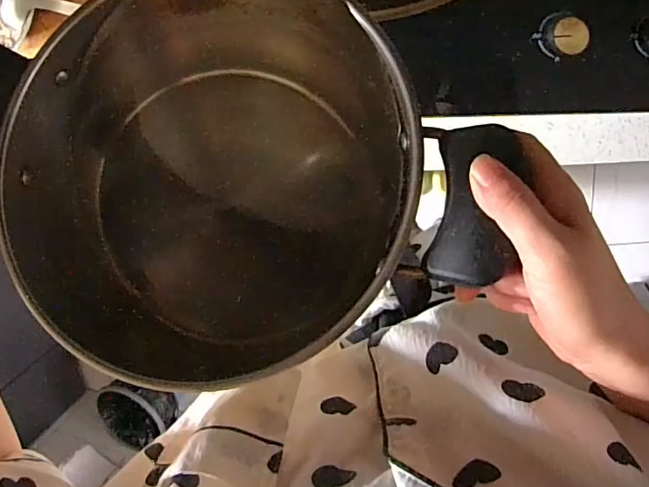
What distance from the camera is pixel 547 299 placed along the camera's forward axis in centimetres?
21.8

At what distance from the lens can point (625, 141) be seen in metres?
0.480

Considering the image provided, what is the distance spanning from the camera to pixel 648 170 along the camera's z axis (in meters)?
1.176

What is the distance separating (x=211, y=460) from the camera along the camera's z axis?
263mm

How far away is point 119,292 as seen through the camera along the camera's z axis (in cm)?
39.5

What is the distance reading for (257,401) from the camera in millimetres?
307

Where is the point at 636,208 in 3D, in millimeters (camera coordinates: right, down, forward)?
(772, -51, 1172)

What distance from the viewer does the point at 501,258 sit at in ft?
0.779

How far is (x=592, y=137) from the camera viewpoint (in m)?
0.488

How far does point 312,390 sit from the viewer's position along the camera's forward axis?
0.362 metres
